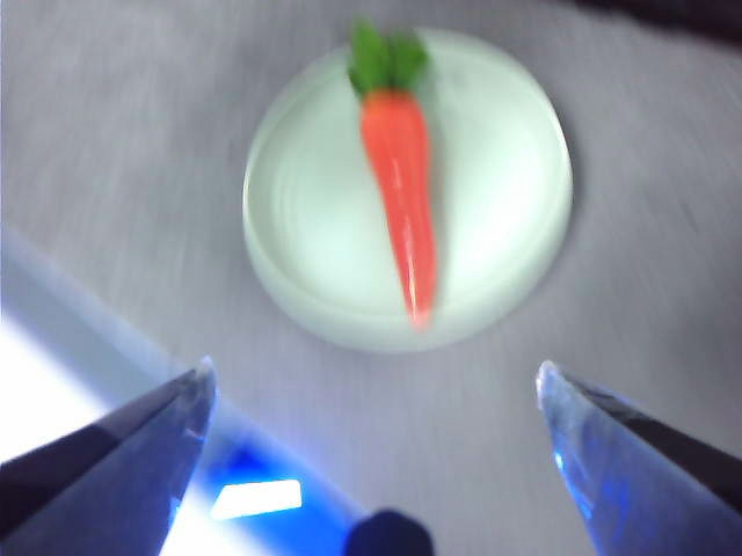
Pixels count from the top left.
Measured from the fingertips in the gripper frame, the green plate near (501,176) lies 0.075 metres to the right, 0.013 metres up and 0.207 metres forward.
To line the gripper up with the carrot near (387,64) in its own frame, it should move 0.005 metres to the right and 0.078 metres up.
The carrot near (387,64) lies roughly 0.243 metres from the fingertips.
